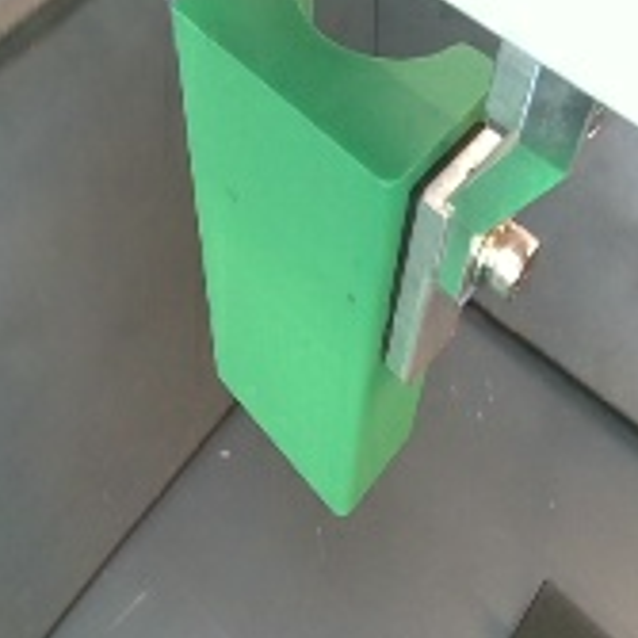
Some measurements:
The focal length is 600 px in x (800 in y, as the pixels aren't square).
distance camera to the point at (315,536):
378 mm
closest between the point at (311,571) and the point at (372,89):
The point at (372,89)
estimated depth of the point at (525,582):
366 mm
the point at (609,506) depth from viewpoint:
388 mm
